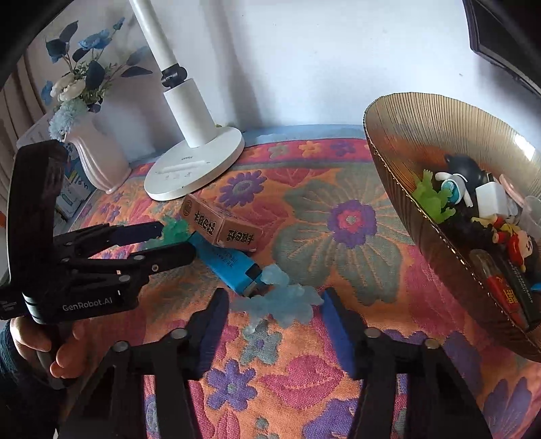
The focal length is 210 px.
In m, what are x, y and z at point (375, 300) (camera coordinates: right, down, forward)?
(0.062, 0.037, 0.112)

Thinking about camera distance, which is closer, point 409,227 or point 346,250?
point 409,227

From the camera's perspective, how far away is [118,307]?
0.089 m

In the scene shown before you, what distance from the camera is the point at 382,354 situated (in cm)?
6.1

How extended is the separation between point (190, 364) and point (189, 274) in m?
0.103

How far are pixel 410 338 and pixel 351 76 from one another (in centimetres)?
30.5

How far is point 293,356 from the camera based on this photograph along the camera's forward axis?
10.5 centimetres

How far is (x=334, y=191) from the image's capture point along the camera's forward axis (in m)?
0.174

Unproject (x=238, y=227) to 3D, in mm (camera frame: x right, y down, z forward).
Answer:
(-22, -8, 134)

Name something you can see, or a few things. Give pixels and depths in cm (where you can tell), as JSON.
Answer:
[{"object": "pink vase", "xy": [98, 159]}, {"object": "blue box", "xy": [230, 263], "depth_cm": 14.0}, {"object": "brown carton", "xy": [220, 226], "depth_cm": 12.3}, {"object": "ribbed amber bowl", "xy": [399, 142], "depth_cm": 14.9}]

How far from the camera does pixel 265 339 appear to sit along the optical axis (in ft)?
0.378

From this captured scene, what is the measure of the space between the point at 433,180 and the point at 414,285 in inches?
4.33

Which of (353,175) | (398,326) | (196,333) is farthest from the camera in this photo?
(353,175)

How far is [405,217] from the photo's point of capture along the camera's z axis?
0.272 ft

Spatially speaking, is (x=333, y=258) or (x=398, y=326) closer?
(x=398, y=326)

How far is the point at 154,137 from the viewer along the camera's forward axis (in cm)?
36.9

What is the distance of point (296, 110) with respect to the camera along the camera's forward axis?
276 mm

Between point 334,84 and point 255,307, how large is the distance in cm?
29.5
